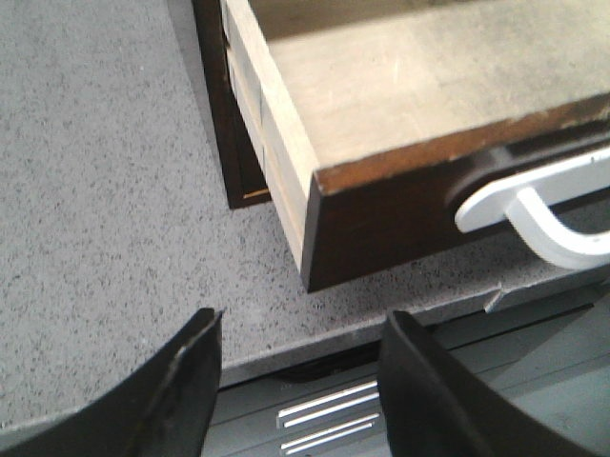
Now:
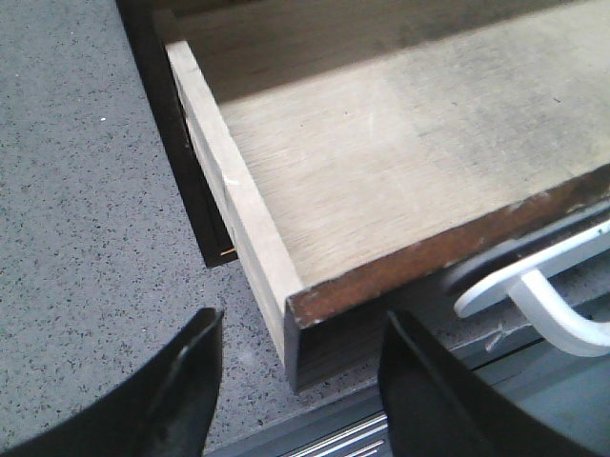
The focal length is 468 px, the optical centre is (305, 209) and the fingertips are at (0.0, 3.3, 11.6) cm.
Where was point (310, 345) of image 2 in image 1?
[328, 225]
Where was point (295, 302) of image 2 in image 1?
[320, 174]
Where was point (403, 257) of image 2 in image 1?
[414, 150]
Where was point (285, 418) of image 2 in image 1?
[292, 346]
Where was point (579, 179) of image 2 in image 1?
[577, 103]
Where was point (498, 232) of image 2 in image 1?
[499, 138]
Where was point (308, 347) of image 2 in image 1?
[326, 227]
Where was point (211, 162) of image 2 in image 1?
[249, 81]
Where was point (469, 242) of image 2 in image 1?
[472, 142]
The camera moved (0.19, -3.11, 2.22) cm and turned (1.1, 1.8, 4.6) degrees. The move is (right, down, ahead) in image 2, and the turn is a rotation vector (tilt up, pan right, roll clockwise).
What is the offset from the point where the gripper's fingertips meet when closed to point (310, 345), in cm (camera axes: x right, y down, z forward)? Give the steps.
Match in image 1: (328, 225)
Lens distortion: small
With the camera's turn undone = (328, 225) rotated by (-1.1, -1.8, -4.6) degrees = (315, 233)
Shift in y = 233 - 345 = -112 px
Pixels from centre = 233 - 209 = 24 px
Depth = (focal length · move down - pixels from centre · move ahead) / shift = (468 · (-3.11) - 24 · 2.22) / (-112) = (-1455.48 - 53.28) / (-112) = -1508.76 / (-112) = 13.5 cm
Right of the camera = (x - centre x) · depth / focal length = (310 - 305) · 13.5 / 468 = 0.1 cm
Down from the camera = (y - centre y) · depth / focal length = (345 - 209) · 13.5 / 468 = 3.9 cm
Offset = (right, down, depth) - fingertips = (0.1, 3.9, 13.5) - (0.0, 3.3, 11.6) = (0.1, 0.6, 1.9) cm
If I closed now, would that point be between the fingertips? no
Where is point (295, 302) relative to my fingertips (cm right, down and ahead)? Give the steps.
Match in image 1: (320, 174)
Lens distortion: small
With the camera's turn undone = (320, 174) rotated by (-1.1, -1.8, -4.6) degrees = (303, 183)
Shift in y = 183 - 302 = -119 px
Pixels from centre = 183 - 209 = -26 px
Depth = (focal length · move down - pixels from centre · move ahead) / shift = (468 · (-3.11) - (-26) · 2.22) / (-119) = (-1455.48 - (-57.72)) / (-119) = -1397.76 / (-119) = 11.7 cm
Right of the camera = (x - centre x) · depth / focal length = (295 - 305) · 11.7 / 468 = -0.2 cm
Down from the camera = (y - centre y) · depth / focal length = (302 - 209) · 11.7 / 468 = 2.3 cm
Offset = (right, down, depth) - fingertips = (-0.2, 2.3, 11.7) - (0.0, 3.3, 11.6) = (-0.2, -1.0, 0.1) cm
If I closed now, would that point be between the fingertips? maybe
